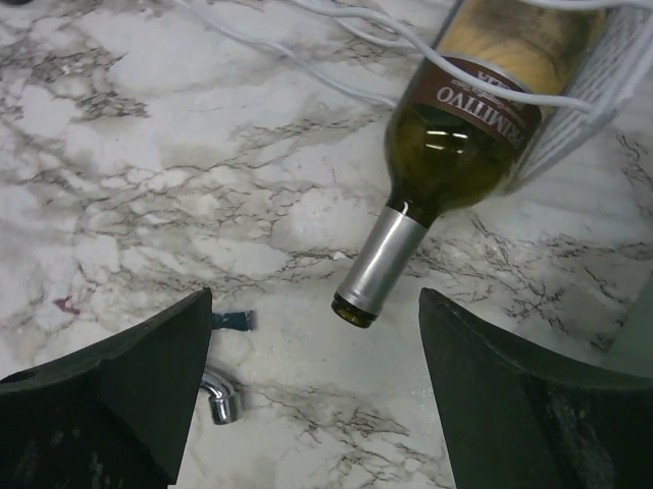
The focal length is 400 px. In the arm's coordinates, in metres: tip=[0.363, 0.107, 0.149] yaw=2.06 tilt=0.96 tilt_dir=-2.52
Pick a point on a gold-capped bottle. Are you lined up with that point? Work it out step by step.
Gold-capped bottle: at (456, 138)
Spot straight below the gripper: (347, 292)
Gap right in the picture: about 0.061 m
Gap up in the picture: about 0.075 m
Picture right, in the arm's axes = (cos(yaw), sin(yaw)) = (cos(2.06), sin(2.06)) = (-0.470, 0.883)
Picture up, in the arm's axes = (-sin(yaw), cos(yaw)) = (-0.883, -0.470)
Move = gap right * picture right + gap up * picture up = 0.061 * (-0.470, 0.883) + 0.075 * (-0.883, -0.470) = (-0.095, 0.019) m
Target = tip + move = (0.363, 0.107) + (-0.095, 0.019) = (0.268, 0.126) m
Distance to move = sqrt((-0.095)^2 + 0.019^2) = 0.097 m
Lined up (within 0.02 m)? 0.097 >= 0.02, so no
